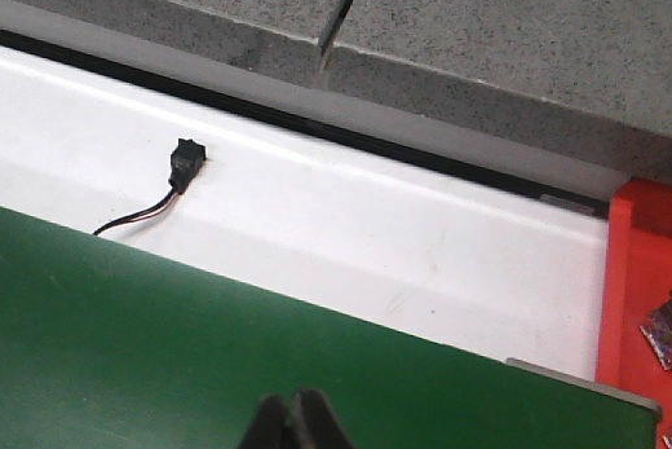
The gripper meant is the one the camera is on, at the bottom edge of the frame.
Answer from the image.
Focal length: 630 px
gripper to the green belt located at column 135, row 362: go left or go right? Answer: left
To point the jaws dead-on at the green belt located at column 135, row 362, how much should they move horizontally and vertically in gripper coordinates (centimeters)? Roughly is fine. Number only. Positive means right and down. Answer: -8, 8
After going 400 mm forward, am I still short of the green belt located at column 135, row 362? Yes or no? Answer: No.
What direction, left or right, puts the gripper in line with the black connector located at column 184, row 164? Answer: left
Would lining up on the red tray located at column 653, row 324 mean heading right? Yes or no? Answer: Yes.
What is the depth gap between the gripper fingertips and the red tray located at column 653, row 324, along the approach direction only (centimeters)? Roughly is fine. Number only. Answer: 26
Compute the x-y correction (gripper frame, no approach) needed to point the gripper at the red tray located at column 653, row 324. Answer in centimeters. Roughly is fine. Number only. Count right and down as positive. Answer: 22, 10
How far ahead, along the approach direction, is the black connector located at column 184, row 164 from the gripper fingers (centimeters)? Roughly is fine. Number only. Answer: 35
